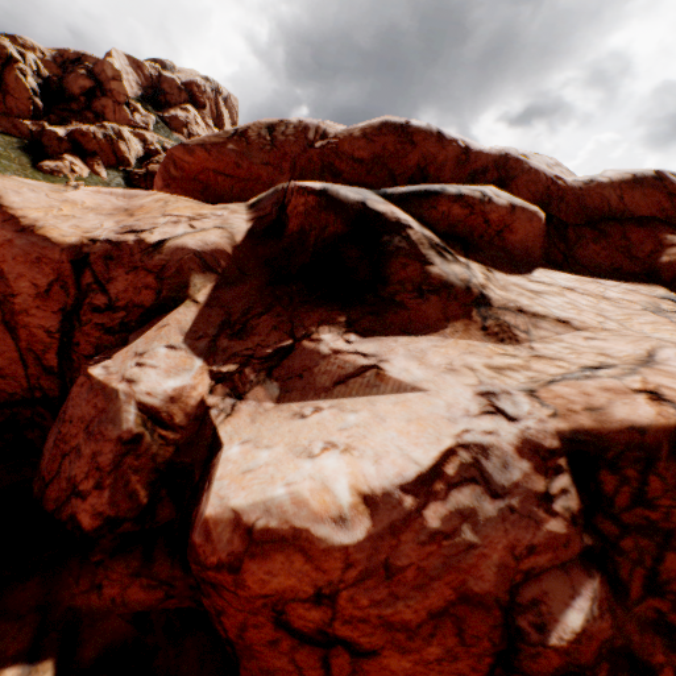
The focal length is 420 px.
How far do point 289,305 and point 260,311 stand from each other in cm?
99

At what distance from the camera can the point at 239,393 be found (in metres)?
11.4

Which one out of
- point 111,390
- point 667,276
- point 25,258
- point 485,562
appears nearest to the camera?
point 485,562

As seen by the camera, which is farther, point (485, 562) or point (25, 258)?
point (25, 258)

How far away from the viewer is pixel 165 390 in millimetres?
10577

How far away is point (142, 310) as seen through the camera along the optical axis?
1361 centimetres

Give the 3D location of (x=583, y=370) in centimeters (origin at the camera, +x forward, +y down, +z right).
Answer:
(1034, 75, 571)

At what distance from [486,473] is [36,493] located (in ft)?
37.2

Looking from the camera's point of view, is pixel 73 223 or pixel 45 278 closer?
pixel 45 278

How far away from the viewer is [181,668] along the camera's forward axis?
891 centimetres

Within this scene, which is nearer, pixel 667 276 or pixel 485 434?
pixel 485 434

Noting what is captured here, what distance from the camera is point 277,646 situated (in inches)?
301

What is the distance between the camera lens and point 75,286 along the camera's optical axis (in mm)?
14223

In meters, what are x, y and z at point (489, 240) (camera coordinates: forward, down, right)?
(17.66, -4.06, 6.21)

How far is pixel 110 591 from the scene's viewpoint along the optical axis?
29.3 ft

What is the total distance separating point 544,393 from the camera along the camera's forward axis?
9908 mm

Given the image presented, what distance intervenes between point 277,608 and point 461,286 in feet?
33.8

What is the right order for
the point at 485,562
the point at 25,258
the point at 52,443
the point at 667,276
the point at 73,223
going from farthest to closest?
the point at 667,276, the point at 73,223, the point at 25,258, the point at 52,443, the point at 485,562

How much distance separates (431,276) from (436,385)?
15.6 ft

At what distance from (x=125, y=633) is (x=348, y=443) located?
20.6ft

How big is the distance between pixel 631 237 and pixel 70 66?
7928 cm

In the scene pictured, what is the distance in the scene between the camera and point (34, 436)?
50.6 feet

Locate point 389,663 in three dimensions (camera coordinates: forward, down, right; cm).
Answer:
(722, 529, 81)
